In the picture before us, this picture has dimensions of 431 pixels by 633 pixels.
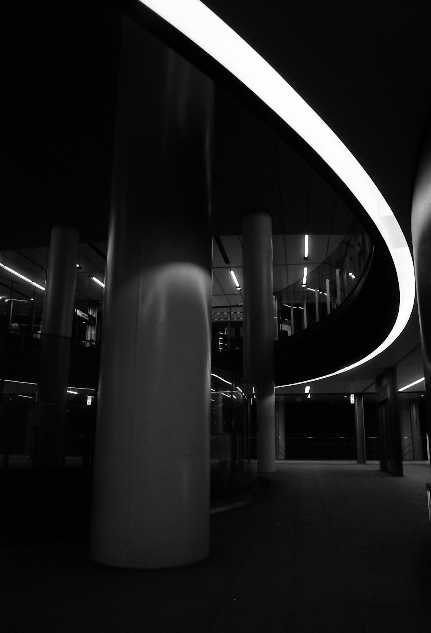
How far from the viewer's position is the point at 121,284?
4898 mm

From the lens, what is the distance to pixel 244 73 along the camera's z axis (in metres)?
3.77

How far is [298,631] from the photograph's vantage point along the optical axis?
299cm

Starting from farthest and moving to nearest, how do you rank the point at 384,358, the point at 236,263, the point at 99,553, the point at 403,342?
the point at 236,263 → the point at 384,358 → the point at 403,342 → the point at 99,553

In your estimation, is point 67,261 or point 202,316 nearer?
point 202,316

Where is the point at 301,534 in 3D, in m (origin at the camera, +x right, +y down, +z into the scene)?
(1.03, 2.60, 5.99)

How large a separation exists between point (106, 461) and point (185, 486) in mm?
759

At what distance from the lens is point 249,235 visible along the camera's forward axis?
48.6 ft

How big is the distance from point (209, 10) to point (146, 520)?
13.1 feet

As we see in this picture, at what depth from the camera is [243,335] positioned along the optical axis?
48.9 feet

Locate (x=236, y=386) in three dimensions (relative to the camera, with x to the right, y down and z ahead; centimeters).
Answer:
(42, 140, 1005)

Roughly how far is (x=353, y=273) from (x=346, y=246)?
5.99 feet

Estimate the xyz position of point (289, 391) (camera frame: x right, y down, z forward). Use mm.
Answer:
(3740, 3808, 25562)

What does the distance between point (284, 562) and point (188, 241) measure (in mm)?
3172

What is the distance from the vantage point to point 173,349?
4.76 m

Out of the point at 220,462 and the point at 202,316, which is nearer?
the point at 202,316

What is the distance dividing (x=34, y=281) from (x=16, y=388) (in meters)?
19.1

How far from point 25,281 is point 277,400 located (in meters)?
16.3

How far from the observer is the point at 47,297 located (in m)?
14.9

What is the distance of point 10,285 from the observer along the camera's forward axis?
76.0ft

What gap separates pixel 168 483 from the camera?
451 cm

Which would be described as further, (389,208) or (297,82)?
(389,208)

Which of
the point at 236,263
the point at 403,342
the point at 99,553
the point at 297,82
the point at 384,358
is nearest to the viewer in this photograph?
the point at 297,82
